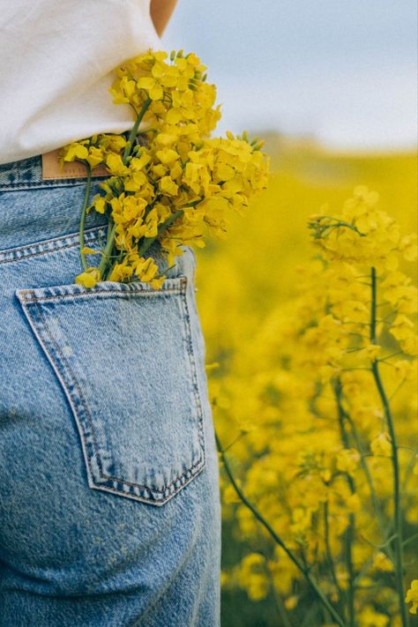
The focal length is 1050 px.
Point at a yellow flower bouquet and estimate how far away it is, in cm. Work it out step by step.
Location: (163, 170)
Endpoints: (131, 279), (197, 57)
Apparent span = sqrt((197 - 131)^2 + (279 - 57)^2) = 232 px
Actual span: about 17.7 cm
Distance from the camera = focal length * actual span / apparent span = 1050 * 17.7 / 232 = 80.1 cm
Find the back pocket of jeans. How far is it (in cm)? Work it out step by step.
Location: (126, 382)
Endpoints: (93, 288), (170, 496)
Apparent span = sqrt((170 - 93)^2 + (496 - 288)^2) = 222 px
Actual span: about 15.7 cm
Distance from the camera = focal length * actual span / apparent span = 1050 * 15.7 / 222 = 74.3 cm
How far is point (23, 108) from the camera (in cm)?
74.5
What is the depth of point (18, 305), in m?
0.71
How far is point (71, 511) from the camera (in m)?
0.72
